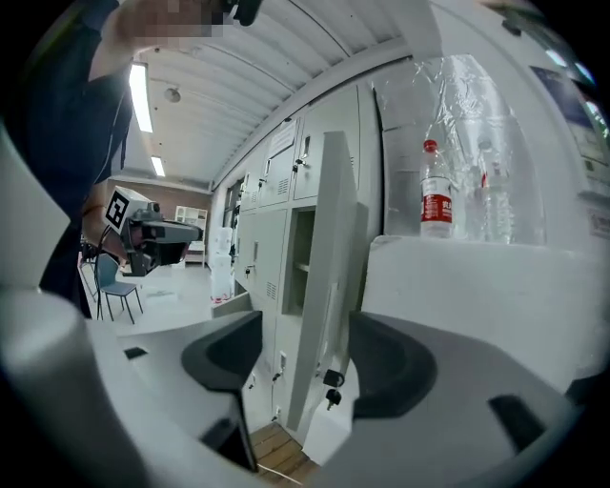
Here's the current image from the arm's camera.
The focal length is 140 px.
(1) If you stretched a string from the surface at (382, 119) straight to the surface at (395, 207), how long would it be (mm)?
Solution: 300 millimetres
(2) closest to cam between the surface at (314, 178) and the surface at (190, 233)?
Solution: the surface at (190, 233)
(3) Checking: how far is the surface at (301, 161) from the surface at (314, 178) (mm)?
Solution: 90 millimetres
(4) Which of the two, the surface at (194, 283) or the surface at (382, 119), is further from the camera?
Solution: the surface at (194, 283)
(5) Let me know whether the surface at (301, 161) is farther from the camera than 1000 millimetres. True or false?
Solution: false
(6) Report the depth value at the surface at (282, 266). Give it in mm.
Solution: 547 millimetres
(7) How far is the surface at (395, 207) from me, looking through this camera (mm)?
Solution: 332 millimetres
